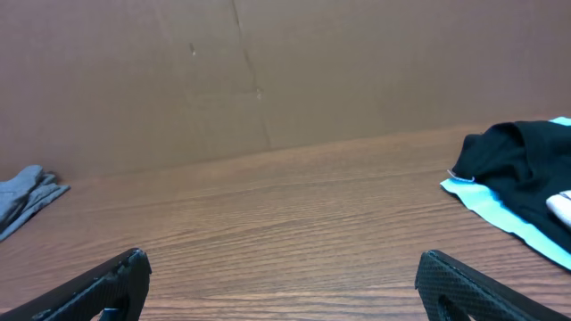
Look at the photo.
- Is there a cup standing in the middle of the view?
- No, there is no cup there.
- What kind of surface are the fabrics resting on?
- A brown wood-grain tabletop
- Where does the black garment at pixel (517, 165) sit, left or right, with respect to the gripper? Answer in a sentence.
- For the black garment at pixel (517, 165), it's right.
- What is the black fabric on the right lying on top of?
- The black fabric is lying on top of a light blue cloth.
